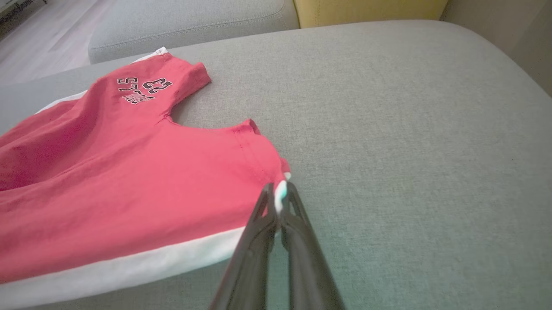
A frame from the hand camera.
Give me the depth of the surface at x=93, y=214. 0.162 m
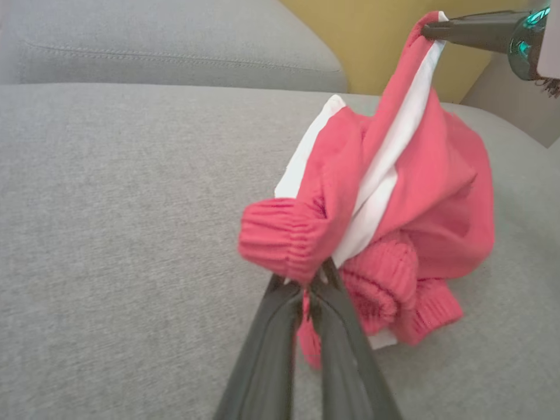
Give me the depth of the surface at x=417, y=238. 0.134 m
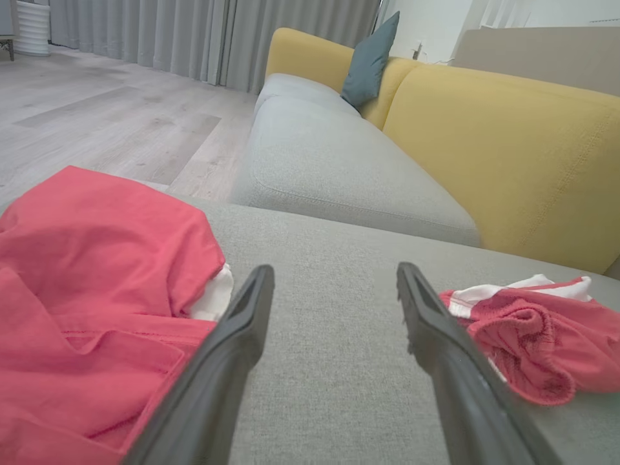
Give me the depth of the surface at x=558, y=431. 0.220 m
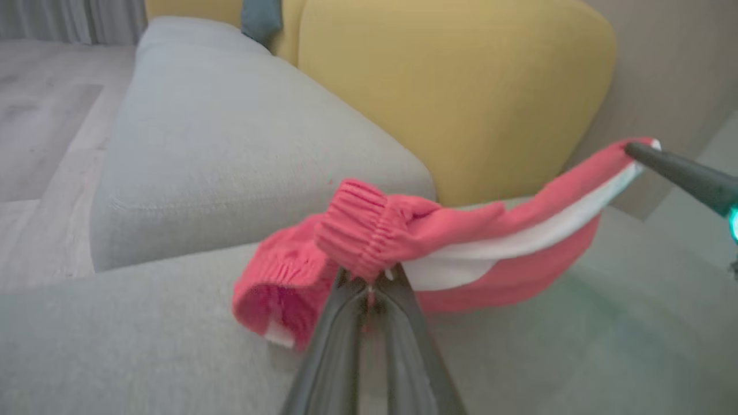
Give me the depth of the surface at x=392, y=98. 0.721 m
